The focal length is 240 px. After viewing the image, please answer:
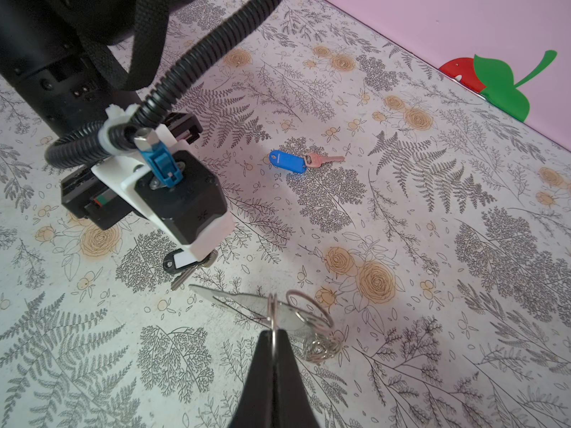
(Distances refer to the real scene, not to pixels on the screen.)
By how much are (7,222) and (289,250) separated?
11.89 inches

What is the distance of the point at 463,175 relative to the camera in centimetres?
31.7

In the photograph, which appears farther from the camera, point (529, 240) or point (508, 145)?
point (508, 145)

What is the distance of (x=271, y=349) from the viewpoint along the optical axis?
3.20 inches

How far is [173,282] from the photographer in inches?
8.89

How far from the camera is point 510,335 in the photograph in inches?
9.54

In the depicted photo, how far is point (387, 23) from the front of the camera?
44.8cm

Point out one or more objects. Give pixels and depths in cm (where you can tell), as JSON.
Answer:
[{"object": "blue tag", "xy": [288, 161], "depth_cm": 29.0}, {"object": "taupe keyring", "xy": [243, 298]}]

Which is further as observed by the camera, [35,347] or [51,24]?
[35,347]

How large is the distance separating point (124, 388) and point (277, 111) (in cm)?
32.9

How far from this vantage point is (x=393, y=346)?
0.750 feet

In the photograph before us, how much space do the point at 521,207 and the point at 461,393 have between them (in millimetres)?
220

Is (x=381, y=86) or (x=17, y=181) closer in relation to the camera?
(x=17, y=181)

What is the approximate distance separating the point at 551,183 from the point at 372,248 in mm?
264

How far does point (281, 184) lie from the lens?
28.9cm

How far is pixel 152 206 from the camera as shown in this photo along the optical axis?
0.107 m

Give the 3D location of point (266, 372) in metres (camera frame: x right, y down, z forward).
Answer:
(-0.006, 0.044, 0.072)

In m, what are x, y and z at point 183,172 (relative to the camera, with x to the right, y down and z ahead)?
(-0.049, -0.019, 0.112)
